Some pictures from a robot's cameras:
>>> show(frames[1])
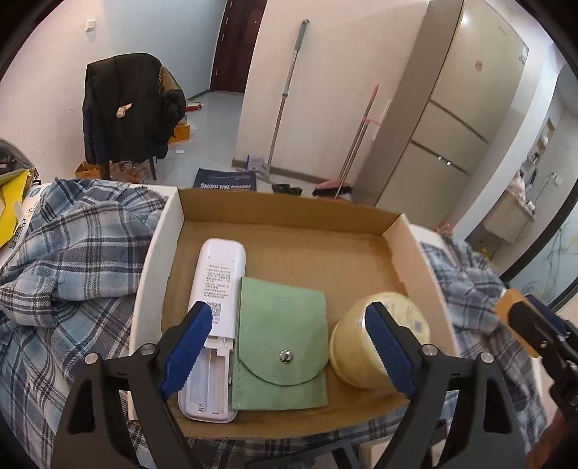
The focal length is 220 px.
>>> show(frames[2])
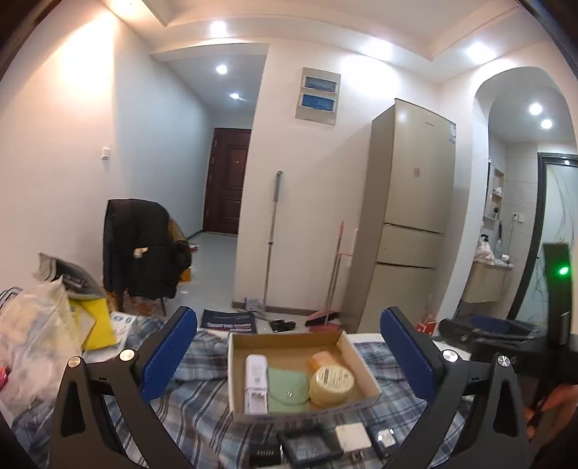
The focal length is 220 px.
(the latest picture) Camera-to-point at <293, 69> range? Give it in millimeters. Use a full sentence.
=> From the look of it, the point at <293, 69> is 1417 millimetres from the camera.
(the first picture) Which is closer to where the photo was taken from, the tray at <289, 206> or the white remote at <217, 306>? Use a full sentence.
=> The tray at <289, 206> and the white remote at <217, 306> differ in depth, and the closer of them is the white remote.
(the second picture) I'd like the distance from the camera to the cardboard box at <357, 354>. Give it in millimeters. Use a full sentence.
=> The z-distance from the camera to the cardboard box at <357, 354> is 374 millimetres.
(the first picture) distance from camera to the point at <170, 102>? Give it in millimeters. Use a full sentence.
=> In camera coordinates, the point at <170, 102> has a depth of 870 millimetres.
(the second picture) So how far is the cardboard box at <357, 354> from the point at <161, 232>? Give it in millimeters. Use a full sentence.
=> Between the cardboard box at <357, 354> and the point at <161, 232>, the distance is 1317 millimetres.
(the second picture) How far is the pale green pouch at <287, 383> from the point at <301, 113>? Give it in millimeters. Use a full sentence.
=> The 3D distance between the pale green pouch at <287, 383> and the point at <301, 113> comes to 1734 millimetres.
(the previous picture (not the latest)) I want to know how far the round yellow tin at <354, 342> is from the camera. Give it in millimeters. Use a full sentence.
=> Measured from the camera, the round yellow tin at <354, 342> is 127 millimetres away.
